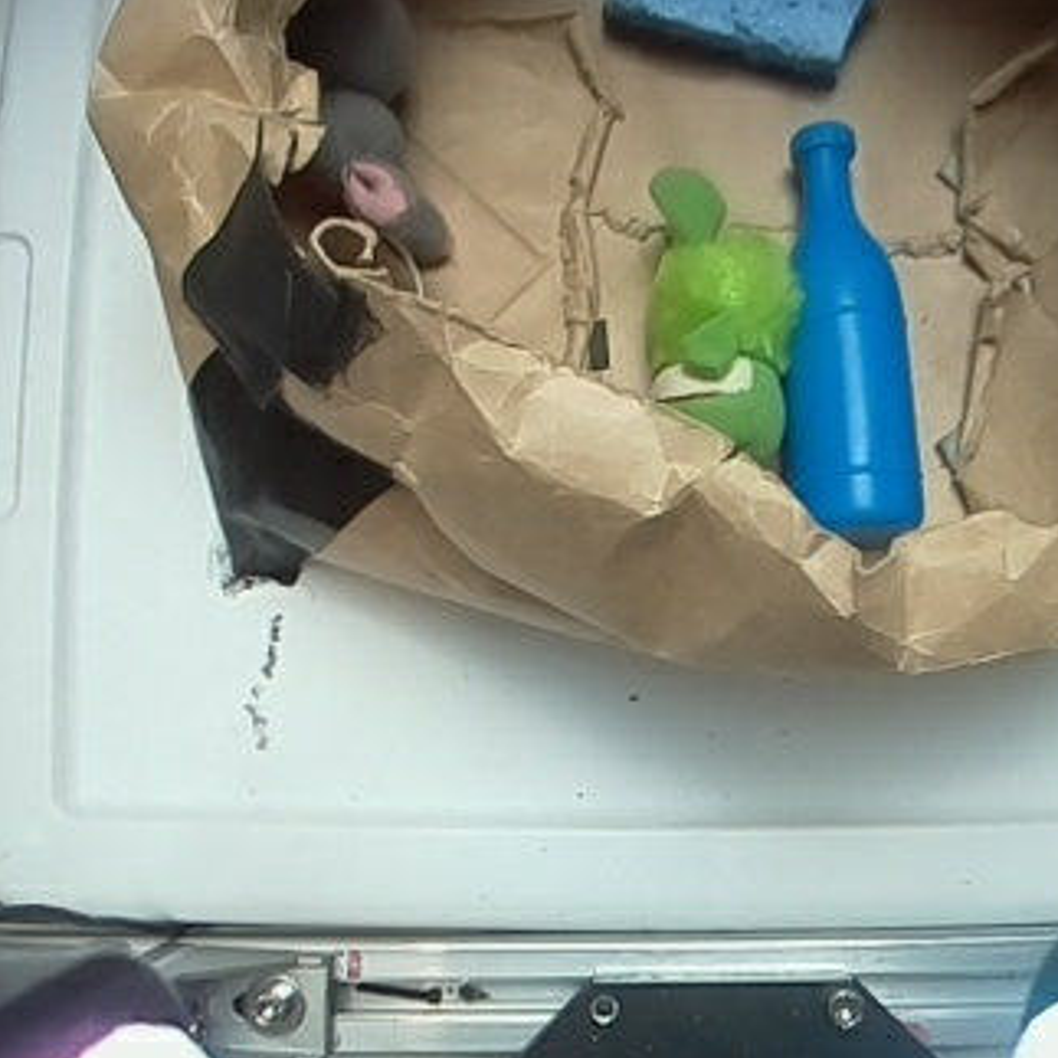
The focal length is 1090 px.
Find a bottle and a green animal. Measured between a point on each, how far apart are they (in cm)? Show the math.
Bottle: pixel (853, 335), depth ~ 26.8 cm
Green animal: pixel (722, 316), depth ~ 25.6 cm
Offset across the image ~ 3.4 cm
Depth offset = 26.8 - 25.6 = 1.2 cm
Total distance = sqrt(offset across the image**2 + depth offset**2) = sqrt(3.4**2 + 1.2**2) = 3.6 cm
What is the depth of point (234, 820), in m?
0.28
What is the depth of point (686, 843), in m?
0.28
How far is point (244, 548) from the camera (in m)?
0.29
